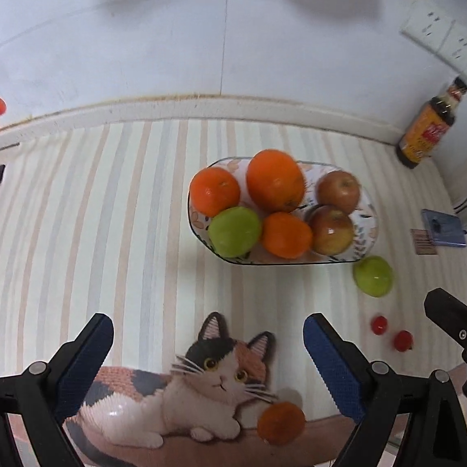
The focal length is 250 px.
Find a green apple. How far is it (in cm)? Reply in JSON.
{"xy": [235, 229], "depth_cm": 26.0}
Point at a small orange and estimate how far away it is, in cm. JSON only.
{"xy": [215, 190], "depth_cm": 28.2}
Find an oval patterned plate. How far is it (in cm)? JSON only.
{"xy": [364, 220], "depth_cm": 32.2}
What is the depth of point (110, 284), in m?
0.303
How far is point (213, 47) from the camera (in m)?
0.279
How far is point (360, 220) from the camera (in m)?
0.326
